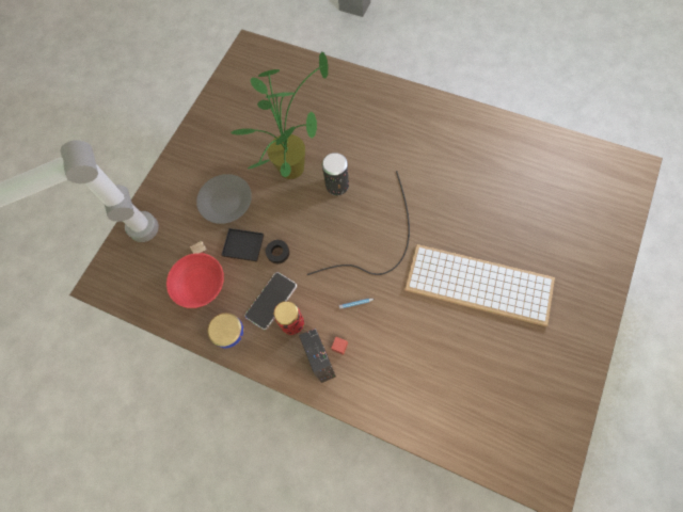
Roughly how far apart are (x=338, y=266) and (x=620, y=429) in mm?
1222

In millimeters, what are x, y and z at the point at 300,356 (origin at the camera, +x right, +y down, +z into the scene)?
(-102, 251, 1254)

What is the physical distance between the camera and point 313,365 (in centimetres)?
106.7

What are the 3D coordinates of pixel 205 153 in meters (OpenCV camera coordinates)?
(-0.403, -0.305, 1.492)

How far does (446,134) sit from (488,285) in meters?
0.471

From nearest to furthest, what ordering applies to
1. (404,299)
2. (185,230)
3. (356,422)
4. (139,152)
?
(356,422)
(404,299)
(185,230)
(139,152)

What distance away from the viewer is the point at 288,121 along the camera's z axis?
1.516m

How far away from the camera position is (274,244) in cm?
134.9

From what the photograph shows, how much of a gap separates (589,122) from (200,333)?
1906 mm

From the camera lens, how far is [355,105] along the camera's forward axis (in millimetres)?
1523

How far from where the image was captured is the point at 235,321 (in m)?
1.261

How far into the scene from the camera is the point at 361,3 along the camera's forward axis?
245.0 cm

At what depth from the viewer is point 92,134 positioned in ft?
7.748

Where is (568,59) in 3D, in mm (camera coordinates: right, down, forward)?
(1063, -923, 2359)

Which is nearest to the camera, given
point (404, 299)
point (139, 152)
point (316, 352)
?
point (316, 352)

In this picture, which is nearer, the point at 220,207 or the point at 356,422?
the point at 356,422

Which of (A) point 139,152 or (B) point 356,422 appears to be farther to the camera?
(A) point 139,152

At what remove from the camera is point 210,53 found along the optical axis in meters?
2.500

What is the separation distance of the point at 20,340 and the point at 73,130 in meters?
1.000

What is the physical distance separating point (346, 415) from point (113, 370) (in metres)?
1.167

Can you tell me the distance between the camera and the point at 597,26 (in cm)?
242.0

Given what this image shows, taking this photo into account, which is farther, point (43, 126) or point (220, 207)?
point (43, 126)

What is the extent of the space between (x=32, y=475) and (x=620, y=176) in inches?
86.04
